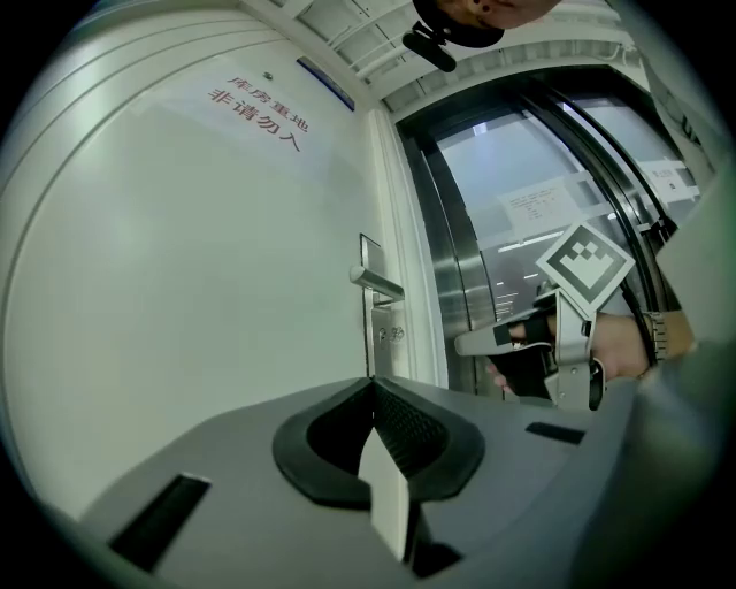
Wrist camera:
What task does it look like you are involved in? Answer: It looks like the task involves a white door, perhaps unlocking or opening it.
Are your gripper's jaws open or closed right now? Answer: The black jaws look closed, with their tips together.
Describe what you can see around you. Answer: A white door with red Chinese lettering and a metal lever handle fills the left side. On the right are dark-framed glass doors with papers stuck on them, and a person's hand wearing a watch and holding a device with a square black-and-white marker. A gripper with black jaws is in the foreground, and part of a person's head with dark headgear shows at the top.
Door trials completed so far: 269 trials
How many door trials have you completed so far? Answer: 269 trials
distance from camera to the surface at x=331, y=245? Answer: The depth is 27.1 centimeters.
